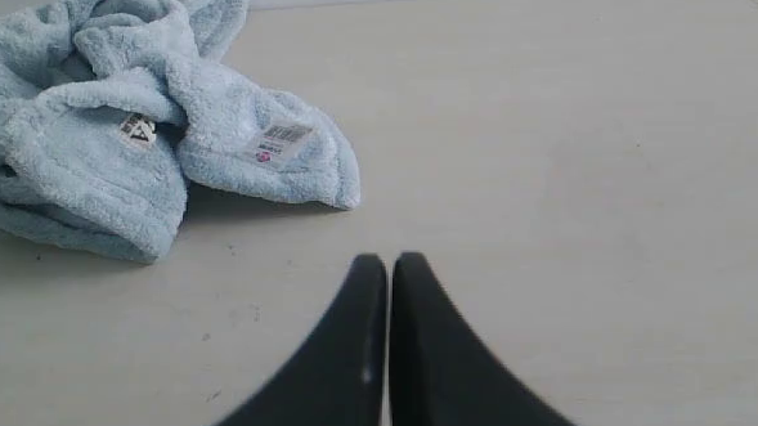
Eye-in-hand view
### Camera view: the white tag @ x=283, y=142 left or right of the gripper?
left

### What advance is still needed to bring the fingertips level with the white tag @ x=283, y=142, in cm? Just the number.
26.1

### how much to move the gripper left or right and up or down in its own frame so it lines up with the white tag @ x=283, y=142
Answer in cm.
left by 6.5, then down by 7.1

